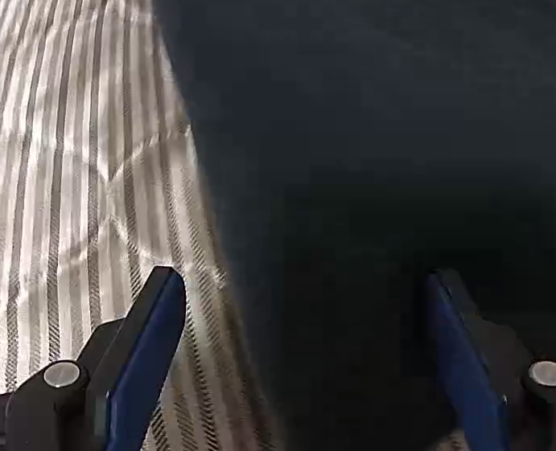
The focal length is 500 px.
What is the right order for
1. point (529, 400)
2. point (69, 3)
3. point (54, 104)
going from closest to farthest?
point (529, 400), point (54, 104), point (69, 3)

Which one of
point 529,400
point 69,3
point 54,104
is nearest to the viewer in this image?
point 529,400

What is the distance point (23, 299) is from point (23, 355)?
21 millimetres

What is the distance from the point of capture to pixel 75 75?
216 millimetres

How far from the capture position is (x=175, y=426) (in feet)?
0.474

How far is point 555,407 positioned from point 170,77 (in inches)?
8.24

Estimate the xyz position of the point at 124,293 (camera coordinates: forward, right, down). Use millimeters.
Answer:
(167, -54, 25)

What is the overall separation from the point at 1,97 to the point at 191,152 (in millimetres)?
100

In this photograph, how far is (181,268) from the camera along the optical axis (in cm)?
17.5

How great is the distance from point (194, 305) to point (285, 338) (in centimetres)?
5.3

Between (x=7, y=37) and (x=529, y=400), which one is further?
(x=7, y=37)

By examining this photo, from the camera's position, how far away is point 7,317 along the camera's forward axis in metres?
0.155

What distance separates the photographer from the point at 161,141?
0.204m

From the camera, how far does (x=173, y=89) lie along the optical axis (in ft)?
0.722

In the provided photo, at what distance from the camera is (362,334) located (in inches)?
4.93

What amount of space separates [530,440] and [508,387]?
0.012 metres

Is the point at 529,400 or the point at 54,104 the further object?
the point at 54,104

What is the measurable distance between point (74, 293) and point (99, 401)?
9.7 centimetres

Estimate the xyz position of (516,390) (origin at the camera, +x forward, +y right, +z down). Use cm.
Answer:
(7.6, 4.1, 3.1)

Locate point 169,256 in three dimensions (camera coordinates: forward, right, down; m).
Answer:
(0.177, -0.040, 0.012)

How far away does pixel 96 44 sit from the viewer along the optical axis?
0.229m

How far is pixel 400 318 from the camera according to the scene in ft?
0.417

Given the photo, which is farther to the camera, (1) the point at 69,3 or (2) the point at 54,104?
(1) the point at 69,3
